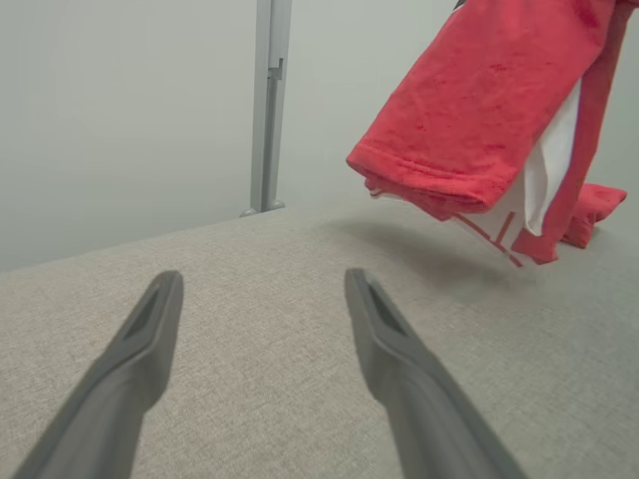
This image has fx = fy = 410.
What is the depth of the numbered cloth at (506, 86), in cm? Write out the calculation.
Physical span ~ 12.9 cm
Opposite edges: (422, 53), (601, 123)
Span in the image = sqrt((601 - 422)**2 + (123 - 53)**2) = 192 px
Depth = focal length * physical span / span in the image = 410 * 12.9 / 192 = 27.5 cm
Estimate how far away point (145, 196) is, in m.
0.63
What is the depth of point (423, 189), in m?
0.28
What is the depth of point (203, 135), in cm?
65.7
